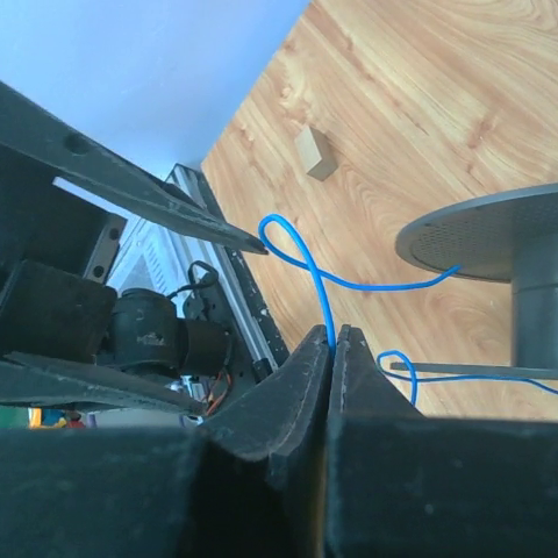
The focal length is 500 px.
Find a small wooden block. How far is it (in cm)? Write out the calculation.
Location: (320, 163)
Endpoints: (305, 127), (325, 178)
Span in the image = sqrt((325 - 305)^2 + (178 - 127)^2) = 55 px
Physical span ≈ 5.8 cm
Depth = focal length * physical span / span in the image = 500 * 5.8 / 55 = 52.7 cm
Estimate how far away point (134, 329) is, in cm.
46.7
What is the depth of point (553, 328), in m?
0.214
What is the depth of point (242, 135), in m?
0.646
